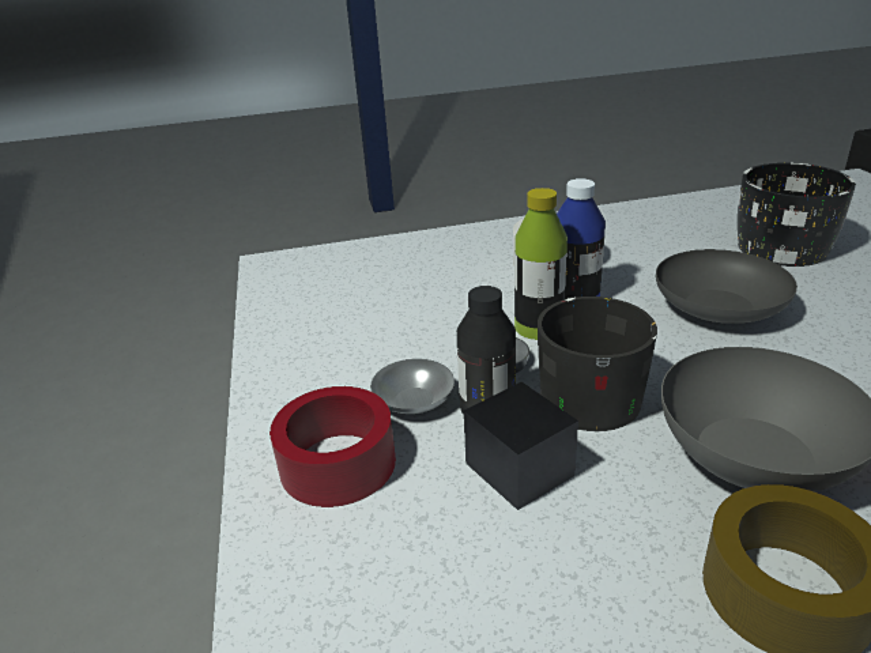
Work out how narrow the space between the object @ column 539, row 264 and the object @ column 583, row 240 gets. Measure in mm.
21 millimetres
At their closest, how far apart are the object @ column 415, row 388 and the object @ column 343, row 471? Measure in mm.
15 millimetres
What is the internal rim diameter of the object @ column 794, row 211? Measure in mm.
121 millimetres
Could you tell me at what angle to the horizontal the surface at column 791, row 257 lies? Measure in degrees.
78°
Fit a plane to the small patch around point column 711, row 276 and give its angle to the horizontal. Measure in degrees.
32°
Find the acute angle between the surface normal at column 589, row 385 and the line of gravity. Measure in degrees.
86°
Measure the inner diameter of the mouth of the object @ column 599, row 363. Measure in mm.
98 millimetres
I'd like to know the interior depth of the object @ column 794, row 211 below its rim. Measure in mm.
94 millimetres
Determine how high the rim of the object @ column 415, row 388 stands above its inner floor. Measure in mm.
21 millimetres
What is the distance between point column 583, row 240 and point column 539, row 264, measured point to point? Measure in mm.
80 millimetres
